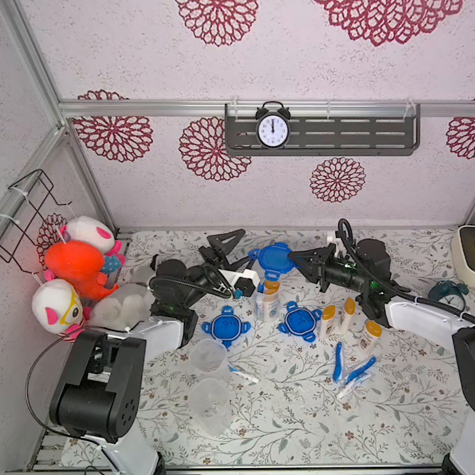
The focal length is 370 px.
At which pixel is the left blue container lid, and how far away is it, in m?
(227, 327), 1.012 m
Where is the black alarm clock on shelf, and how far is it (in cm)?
(273, 118), 91.0 cm
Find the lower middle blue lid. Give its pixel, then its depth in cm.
(301, 322), 102.0 cm
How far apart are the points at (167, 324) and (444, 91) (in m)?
0.860
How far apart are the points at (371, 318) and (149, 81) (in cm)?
76.2
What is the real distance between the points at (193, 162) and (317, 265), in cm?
54.2
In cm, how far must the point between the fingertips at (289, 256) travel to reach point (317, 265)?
9.9
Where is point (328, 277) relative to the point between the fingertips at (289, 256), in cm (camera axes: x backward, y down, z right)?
6.2, 4.6, 8.0
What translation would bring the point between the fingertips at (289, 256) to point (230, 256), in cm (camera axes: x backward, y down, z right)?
8.7, 0.2, -12.6
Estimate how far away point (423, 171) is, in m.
1.125
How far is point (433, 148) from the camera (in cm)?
106.8
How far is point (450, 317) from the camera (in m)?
0.572
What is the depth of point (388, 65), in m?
0.887
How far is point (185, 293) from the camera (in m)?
0.726
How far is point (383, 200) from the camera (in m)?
1.218
